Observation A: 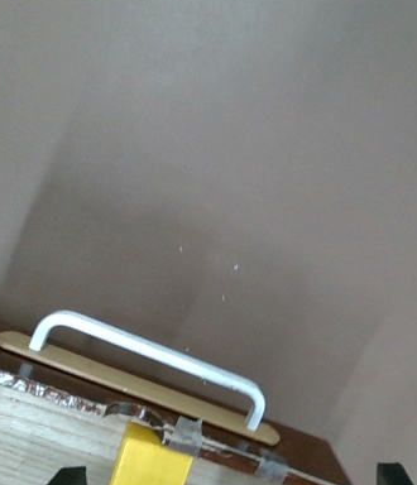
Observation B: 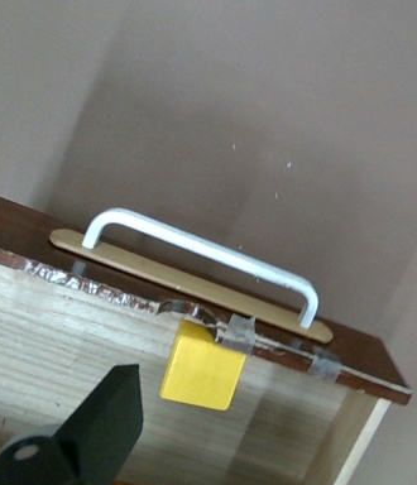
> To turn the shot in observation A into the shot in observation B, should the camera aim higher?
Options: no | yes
no
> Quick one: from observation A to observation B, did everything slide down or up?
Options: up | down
up
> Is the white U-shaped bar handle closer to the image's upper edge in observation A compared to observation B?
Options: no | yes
no
